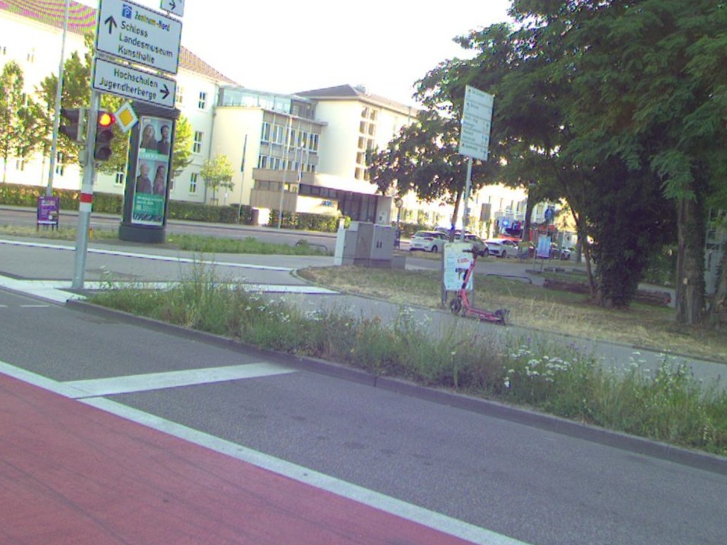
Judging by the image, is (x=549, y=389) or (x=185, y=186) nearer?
(x=549, y=389)

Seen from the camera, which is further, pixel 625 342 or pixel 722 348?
pixel 722 348

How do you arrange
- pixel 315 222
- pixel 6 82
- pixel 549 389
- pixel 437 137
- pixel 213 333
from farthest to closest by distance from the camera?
pixel 315 222 → pixel 6 82 → pixel 437 137 → pixel 213 333 → pixel 549 389

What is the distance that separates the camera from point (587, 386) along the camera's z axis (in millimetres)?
8039

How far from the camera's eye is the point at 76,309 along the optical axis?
35.5 ft

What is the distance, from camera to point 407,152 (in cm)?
3590

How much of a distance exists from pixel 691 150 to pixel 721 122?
69.2 inches

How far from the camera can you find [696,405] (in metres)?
6.99

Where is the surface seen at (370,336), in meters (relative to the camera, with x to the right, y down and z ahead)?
(0.09, 0.74, 8.94)

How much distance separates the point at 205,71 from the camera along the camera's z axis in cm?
7555

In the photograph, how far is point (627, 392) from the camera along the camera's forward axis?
741 centimetres

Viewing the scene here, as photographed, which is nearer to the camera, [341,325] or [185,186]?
[341,325]

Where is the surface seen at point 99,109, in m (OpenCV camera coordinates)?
(-17.19, -10.19, 47.20)

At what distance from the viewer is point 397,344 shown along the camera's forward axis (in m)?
8.64

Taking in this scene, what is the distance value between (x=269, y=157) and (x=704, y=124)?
64503 mm

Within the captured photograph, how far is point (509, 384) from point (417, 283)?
12.1 meters

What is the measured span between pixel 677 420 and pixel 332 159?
7376 cm

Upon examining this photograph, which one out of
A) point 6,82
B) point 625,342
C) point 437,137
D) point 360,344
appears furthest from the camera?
point 6,82

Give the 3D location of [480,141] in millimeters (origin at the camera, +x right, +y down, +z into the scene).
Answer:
(2275, -2457, 14258)

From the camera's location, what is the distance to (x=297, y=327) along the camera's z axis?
9700 mm

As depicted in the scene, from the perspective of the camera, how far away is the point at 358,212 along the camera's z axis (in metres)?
75.2

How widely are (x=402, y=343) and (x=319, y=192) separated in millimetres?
58265

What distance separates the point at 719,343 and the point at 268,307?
923cm
